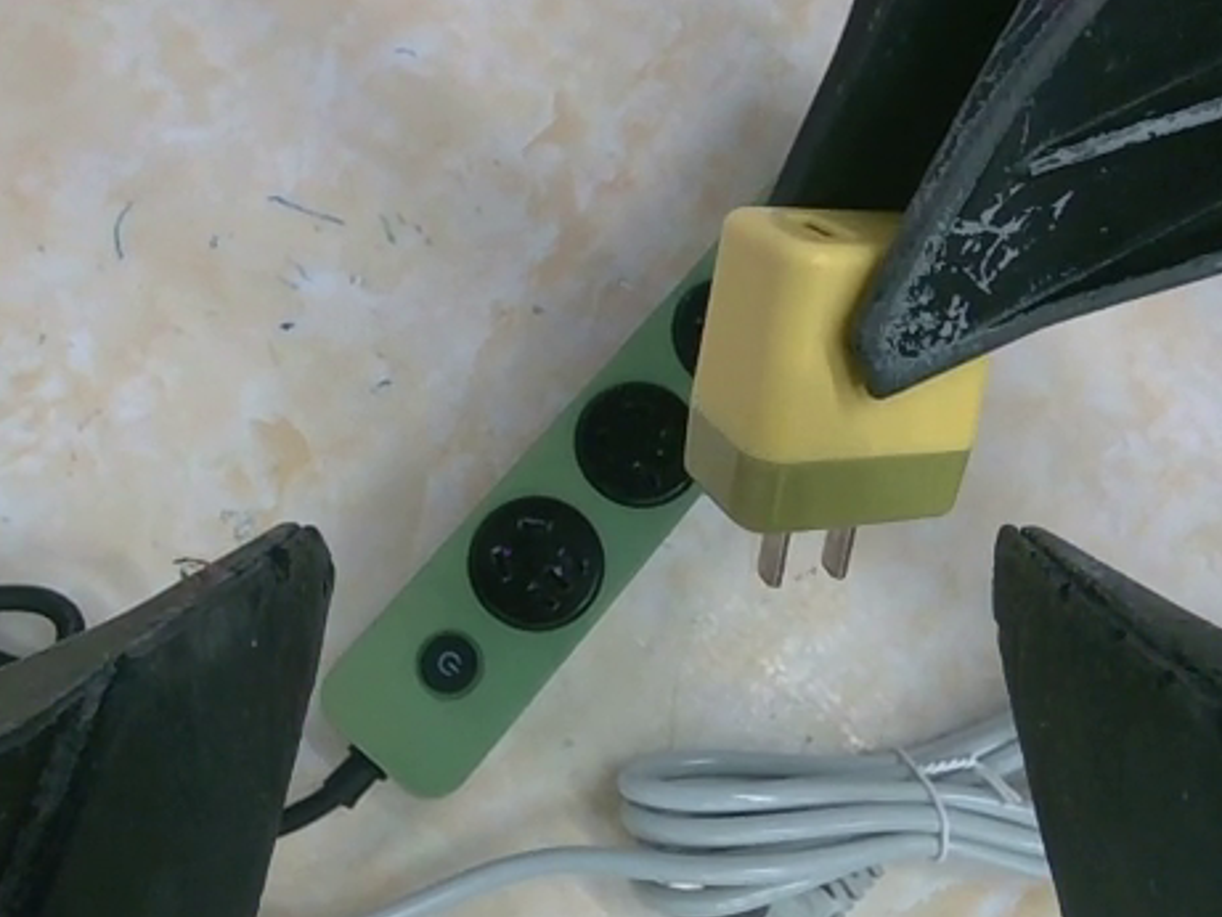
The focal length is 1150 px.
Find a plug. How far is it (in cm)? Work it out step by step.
Pixel: (817, 396)
Endpoints: (693, 386), (978, 412)
Apparent size = √((978 - 693)² + (412 - 386)²) = 286 px
Physical size ≈ 4.4 cm
Distance from the camera = focal length · physical size / apparent size = 1150 · 4.4 / 286 = 17.7 cm
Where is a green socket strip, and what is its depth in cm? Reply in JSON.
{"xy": [536, 579], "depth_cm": 30.9}
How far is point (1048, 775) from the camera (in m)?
0.128
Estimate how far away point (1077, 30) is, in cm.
14.5
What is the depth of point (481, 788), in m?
0.321
